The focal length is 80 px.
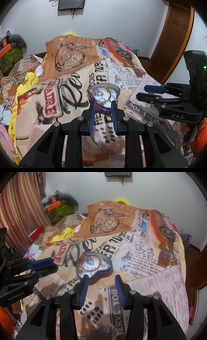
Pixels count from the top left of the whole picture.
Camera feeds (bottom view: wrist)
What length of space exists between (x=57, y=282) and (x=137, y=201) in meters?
1.41

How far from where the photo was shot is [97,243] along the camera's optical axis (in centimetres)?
33.9

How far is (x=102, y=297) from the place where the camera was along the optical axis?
0.18 meters

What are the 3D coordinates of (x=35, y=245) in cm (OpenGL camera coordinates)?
(-72.8, 13.9, -66.6)

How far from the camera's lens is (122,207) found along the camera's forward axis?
0.58m

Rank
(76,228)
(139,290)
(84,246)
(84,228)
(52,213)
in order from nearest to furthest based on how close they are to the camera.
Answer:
(139,290) → (84,246) → (84,228) → (76,228) → (52,213)

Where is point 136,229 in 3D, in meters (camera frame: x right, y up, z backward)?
(0.189, 0.145, -0.375)

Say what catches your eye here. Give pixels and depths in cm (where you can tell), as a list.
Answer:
- red cord bracelet (89, 260)
- bedspread (149, 262): 22.4 cm
- purple heart-shaped tin (94, 267): 21.5 cm

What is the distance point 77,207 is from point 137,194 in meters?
1.22

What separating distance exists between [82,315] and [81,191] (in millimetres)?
1722

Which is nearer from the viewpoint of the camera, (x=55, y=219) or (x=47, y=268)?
(x=47, y=268)

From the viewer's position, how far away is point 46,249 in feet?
1.14

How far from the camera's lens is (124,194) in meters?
0.94

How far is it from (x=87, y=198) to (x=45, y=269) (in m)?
1.59

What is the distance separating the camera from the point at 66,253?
0.992ft

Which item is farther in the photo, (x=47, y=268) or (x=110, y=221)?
(x=110, y=221)

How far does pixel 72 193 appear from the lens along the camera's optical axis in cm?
117.4

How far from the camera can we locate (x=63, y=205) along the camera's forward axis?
1178mm
